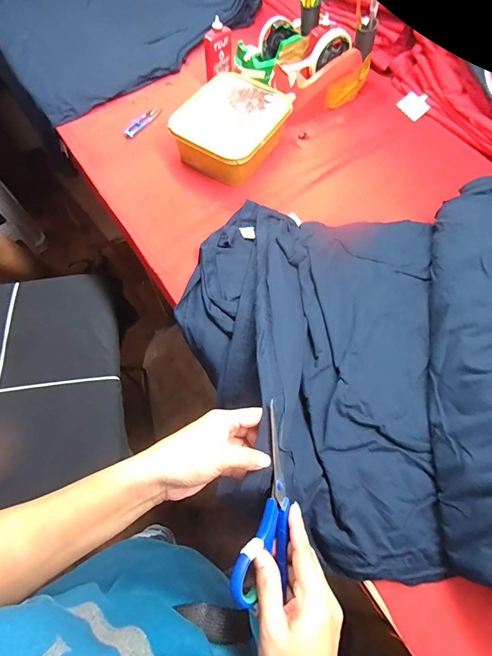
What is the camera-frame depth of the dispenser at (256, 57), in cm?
70.7
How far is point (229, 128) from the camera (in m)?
0.595
